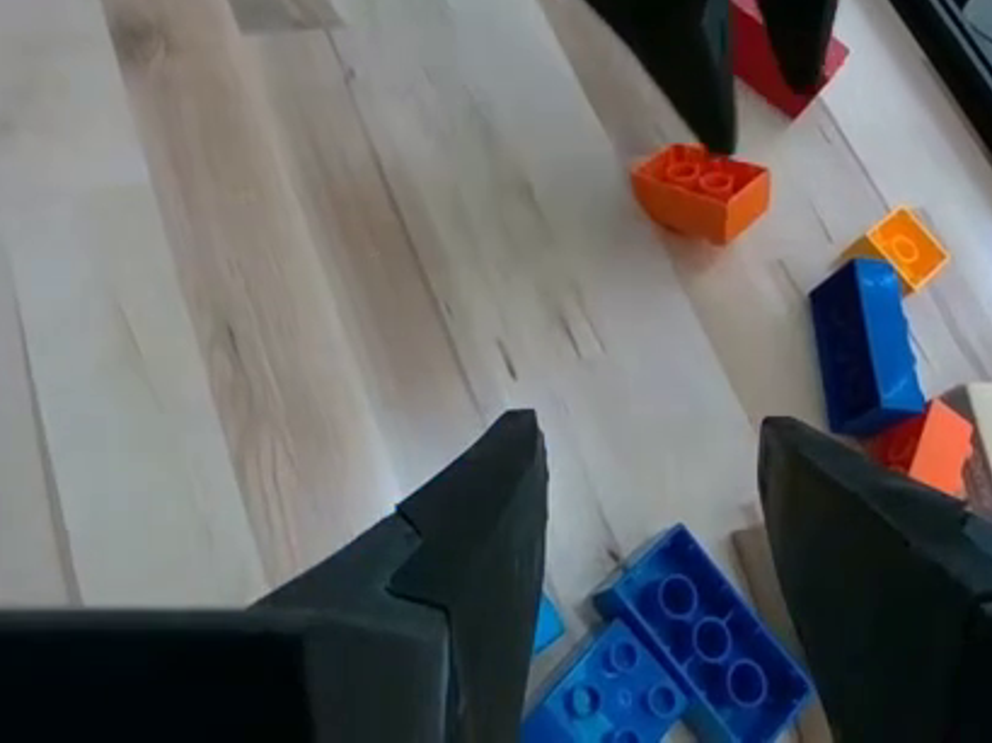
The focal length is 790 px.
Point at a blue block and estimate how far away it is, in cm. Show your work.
Location: (673, 596)
Opposite edges: (674, 673), (751, 610)
Size in the image = sqrt((751 - 674)**2 + (673 - 610)**2) = 99 px
Actual size ~ 3.1 cm
Distance = focal length * actual size / size in the image = 790 * 3.1 / 99 = 24.7 cm
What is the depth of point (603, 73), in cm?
35.8
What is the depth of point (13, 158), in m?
0.251
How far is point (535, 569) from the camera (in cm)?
9.5
